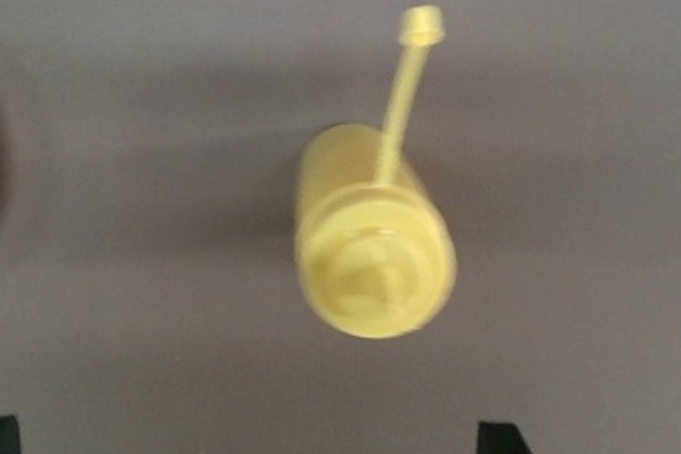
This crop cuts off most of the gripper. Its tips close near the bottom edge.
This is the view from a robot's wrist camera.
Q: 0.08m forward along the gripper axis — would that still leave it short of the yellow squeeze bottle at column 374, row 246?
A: yes
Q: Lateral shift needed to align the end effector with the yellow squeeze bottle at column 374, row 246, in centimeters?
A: right: 3.9cm
